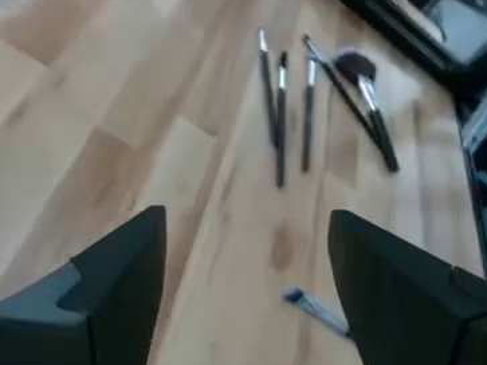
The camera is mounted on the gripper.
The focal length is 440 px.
shift to point the fingers at the thin dark-handled makeup brush at (285, 57): right: 56 millimeters, up: 0 millimeters
the thin black-handled makeup brush at (353, 63) range from camera: 484 millimeters
the thin black-handled makeup brush at (353, 63) offset from gripper (L/R): right: 140 millimeters
the thin dark-handled makeup brush at (285, 57) forward separation from the fingertips along the tool axis: 345 millimeters
